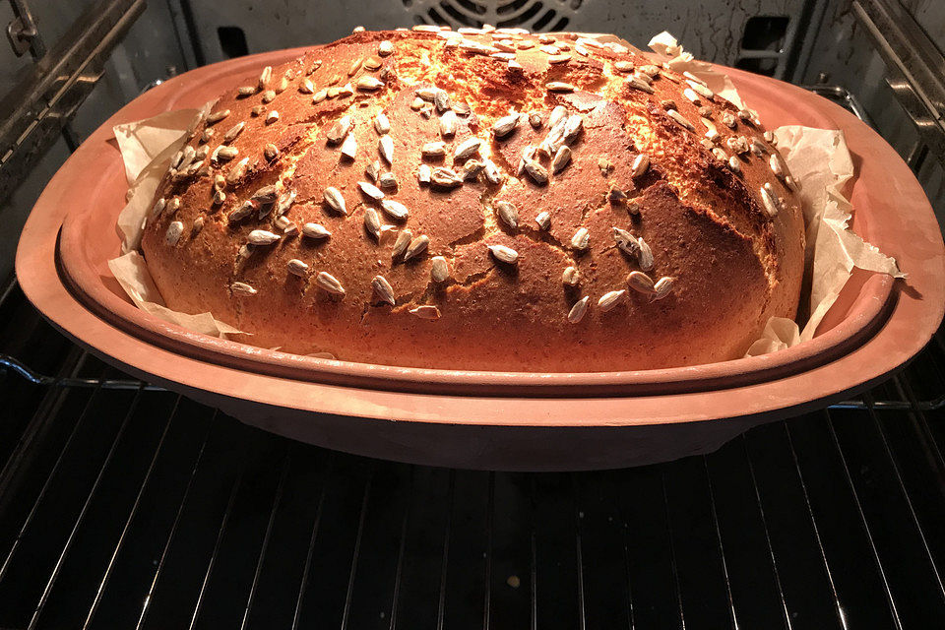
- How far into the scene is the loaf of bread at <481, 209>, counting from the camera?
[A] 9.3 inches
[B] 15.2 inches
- B
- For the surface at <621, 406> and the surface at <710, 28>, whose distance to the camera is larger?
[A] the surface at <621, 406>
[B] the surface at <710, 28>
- B
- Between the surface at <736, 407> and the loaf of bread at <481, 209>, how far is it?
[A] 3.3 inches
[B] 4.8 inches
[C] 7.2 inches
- B
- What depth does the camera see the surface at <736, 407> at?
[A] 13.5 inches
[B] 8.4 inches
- A
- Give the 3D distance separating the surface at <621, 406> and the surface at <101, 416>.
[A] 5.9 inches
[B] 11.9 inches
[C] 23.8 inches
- B
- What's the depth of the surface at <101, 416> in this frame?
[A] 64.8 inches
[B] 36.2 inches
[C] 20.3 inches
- C
